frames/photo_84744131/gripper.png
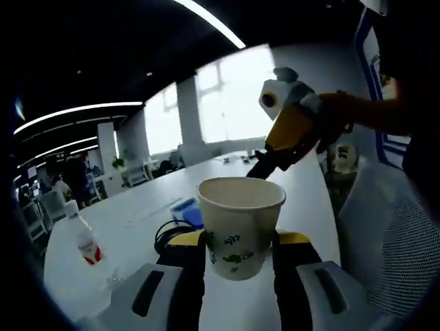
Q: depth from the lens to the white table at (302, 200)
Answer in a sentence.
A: The distance from the camera to the white table at (302, 200) is 1.4 feet.
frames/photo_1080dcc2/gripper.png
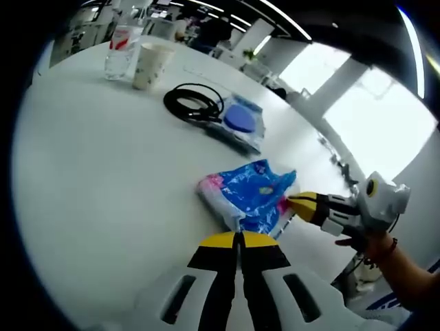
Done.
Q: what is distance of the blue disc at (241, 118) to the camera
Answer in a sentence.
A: From where the picture was taken, the blue disc at (241, 118) is about 1.0 feet away.
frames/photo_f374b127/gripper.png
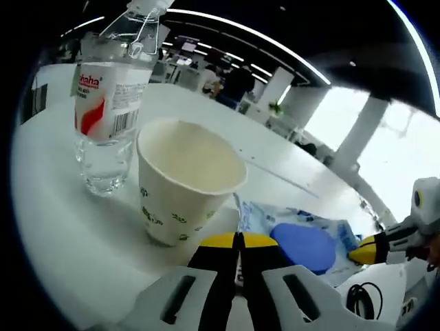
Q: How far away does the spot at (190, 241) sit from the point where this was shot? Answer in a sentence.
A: The picture puts the spot at (190, 241) at a depth of 0.4 feet.
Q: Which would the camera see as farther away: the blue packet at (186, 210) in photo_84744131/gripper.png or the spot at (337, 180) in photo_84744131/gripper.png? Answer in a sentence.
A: As for the blue packet at (186, 210) in photo_84744131/gripper.png and the spot at (337, 180) in photo_84744131/gripper.png, the farther away is the spot at (337, 180) in photo_84744131/gripper.png.
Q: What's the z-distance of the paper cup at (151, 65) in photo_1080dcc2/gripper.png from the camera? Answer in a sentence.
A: From where the picture was taken, the paper cup at (151, 65) in photo_1080dcc2/gripper.png is about 0.5 feet away.
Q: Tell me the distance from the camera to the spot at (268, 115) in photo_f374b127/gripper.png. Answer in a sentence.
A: From the lens, the spot at (268, 115) in photo_f374b127/gripper.png is about 9.7 feet away.
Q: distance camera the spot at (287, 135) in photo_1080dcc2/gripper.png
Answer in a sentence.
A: The spot at (287, 135) in photo_1080dcc2/gripper.png sits 1.5 feet from the camera.
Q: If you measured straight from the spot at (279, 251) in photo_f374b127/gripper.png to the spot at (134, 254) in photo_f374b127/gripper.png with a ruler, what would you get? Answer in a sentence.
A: A string stretched from the spot at (279, 251) in photo_f374b127/gripper.png to the spot at (134, 254) in photo_f374b127/gripper.png would measure 0.3 feet.
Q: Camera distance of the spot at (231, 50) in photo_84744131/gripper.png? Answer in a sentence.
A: The spot at (231, 50) in photo_84744131/gripper.png is at a depth of 7.1 feet.
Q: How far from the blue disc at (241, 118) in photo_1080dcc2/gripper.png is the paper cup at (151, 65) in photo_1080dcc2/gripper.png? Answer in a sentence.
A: The distance separating the paper cup at (151, 65) in photo_1080dcc2/gripper.png and the blue disc at (241, 118) in photo_1080dcc2/gripper.png is roughly 0.7 feet.
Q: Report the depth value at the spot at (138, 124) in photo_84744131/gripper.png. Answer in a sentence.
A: The picture puts the spot at (138, 124) in photo_84744131/gripper.png at a depth of 13.4 feet.
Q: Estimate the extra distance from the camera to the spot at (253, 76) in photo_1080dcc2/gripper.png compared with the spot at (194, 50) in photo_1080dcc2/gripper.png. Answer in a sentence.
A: The spot at (253, 76) in photo_1080dcc2/gripper.png is farther from the camera than the spot at (194, 50) in photo_1080dcc2/gripper.png by 7.0 feet.
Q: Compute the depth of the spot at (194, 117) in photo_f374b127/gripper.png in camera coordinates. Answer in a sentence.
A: From where the picture was taken, the spot at (194, 117) in photo_f374b127/gripper.png is about 1.3 feet away.
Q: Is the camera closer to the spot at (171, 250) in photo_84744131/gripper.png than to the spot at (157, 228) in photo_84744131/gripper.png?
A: yes
